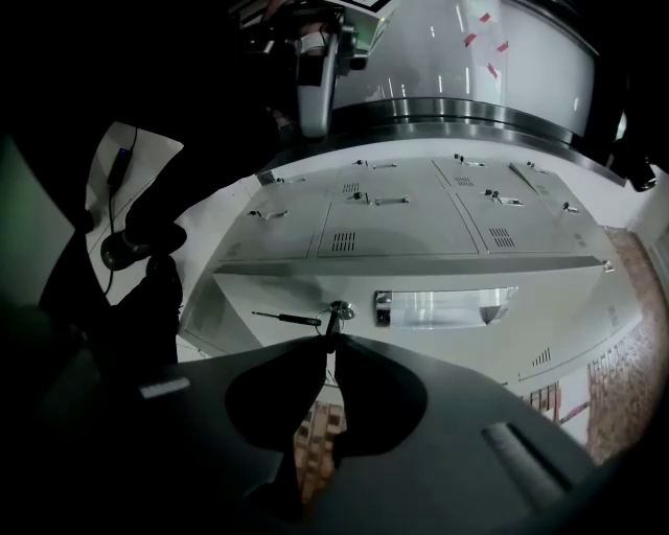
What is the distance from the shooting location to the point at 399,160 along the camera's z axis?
2.075ft

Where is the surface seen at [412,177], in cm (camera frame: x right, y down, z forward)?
(30.4, -34.7, 53.3)

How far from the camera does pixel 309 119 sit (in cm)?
10.1

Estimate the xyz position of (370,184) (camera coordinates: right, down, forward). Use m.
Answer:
(0.139, -0.314, 0.562)

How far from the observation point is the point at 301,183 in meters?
0.71

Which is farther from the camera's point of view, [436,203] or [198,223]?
[198,223]

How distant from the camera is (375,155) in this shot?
0.65 m

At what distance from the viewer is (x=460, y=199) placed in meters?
0.41

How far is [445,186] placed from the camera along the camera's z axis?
0.46m

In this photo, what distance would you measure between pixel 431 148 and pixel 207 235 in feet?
3.54

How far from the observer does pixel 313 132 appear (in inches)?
4.32

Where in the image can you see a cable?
(118, 183)

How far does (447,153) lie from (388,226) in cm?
60.3

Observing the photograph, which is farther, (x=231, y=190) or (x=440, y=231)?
(x=231, y=190)

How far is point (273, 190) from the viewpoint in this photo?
748mm

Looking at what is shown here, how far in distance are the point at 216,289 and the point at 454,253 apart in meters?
0.70

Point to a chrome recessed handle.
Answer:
(444, 308)

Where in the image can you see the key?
[332,315]

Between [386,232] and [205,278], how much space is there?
2.151 feet

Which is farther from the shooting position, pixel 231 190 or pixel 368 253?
pixel 231 190
